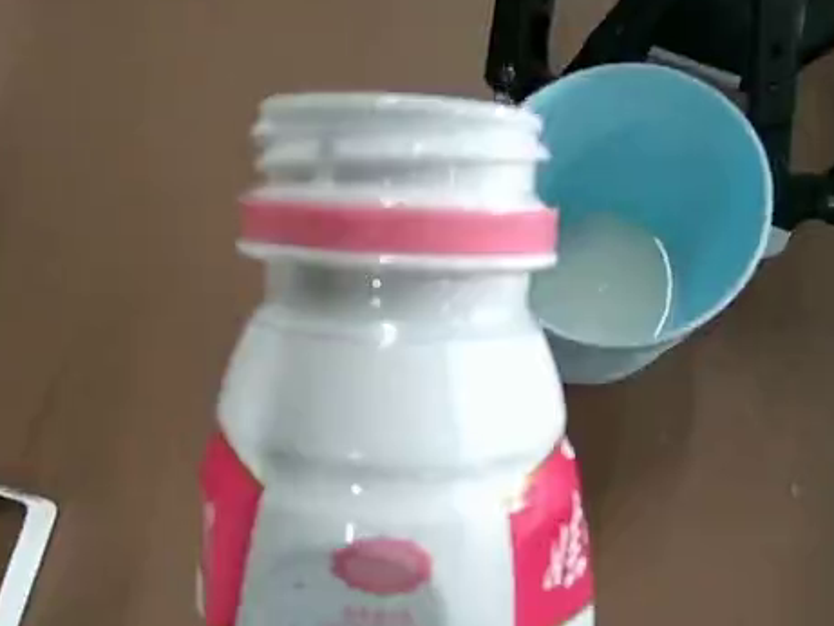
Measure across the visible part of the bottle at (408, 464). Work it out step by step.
True size ≈ 4.6 cm
Edges: (207, 464), (576, 464)
Apparent size = 576 − 207 = 369 px
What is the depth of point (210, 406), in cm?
26.2
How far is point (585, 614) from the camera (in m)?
0.096
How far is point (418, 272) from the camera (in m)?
0.075
